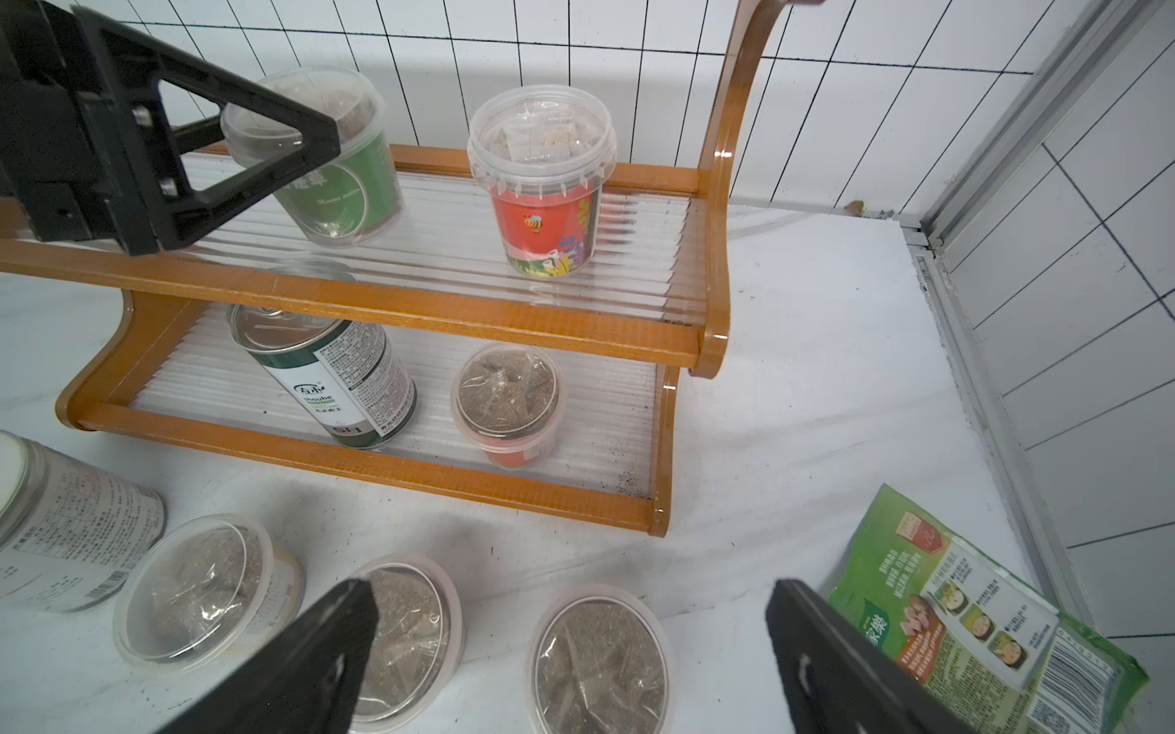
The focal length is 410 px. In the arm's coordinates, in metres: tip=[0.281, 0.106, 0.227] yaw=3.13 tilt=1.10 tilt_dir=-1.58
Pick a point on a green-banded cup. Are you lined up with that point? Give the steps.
Green-banded cup: at (344, 185)
Going straight down, the gripper lands at: (576, 653)
Offset right in the image ≈ -0.122 m
Offset up in the image ≈ 0.183 m
Image right, in the arm's axes = (cos(yaw), sin(yaw)) = (cos(3.13), sin(3.13)) = (-1.000, 0.012)
Image up, in the arm's axes = (-sin(yaw), cos(yaw)) = (-0.012, -1.000)
Move = offset right · image right + offset up · image up = -0.122 · (-1.000, 0.012) + 0.183 · (-0.012, -1.000) = (0.120, -0.184) m
Target = tip + move = (0.281, 0.106) + (0.120, -0.184) = (0.401, -0.078) m
Length of the move = √(0.120² + (-0.184)²) = 0.220 m
Lined up (within 0.02 m)? 0.220 ≥ 0.02, so no
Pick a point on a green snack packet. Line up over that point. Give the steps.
Green snack packet: at (965, 622)
Going straight down, the gripper lands at: (576, 653)
Offset right in the image ≈ 0.249 m
Offset up in the image ≈ 0.021 m
Image right, in the arm's axes = (cos(yaw), sin(yaw)) = (cos(3.13), sin(3.13)) = (-1.000, 0.012)
Image up, in the arm's axes = (-sin(yaw), cos(yaw)) = (-0.012, -1.000)
Move = offset right · image right + offset up · image up = 0.249 · (-1.000, 0.012) + 0.021 · (-0.012, -1.000) = (-0.249, -0.018) m
Target = tip + move = (0.281, 0.106) + (-0.249, -0.018) = (0.032, 0.088) m
Length of the move = √((-0.249)² + (-0.018)²) = 0.250 m
Lined up before moving (within 0.02 m)? 0.250 ≥ 0.02, so no
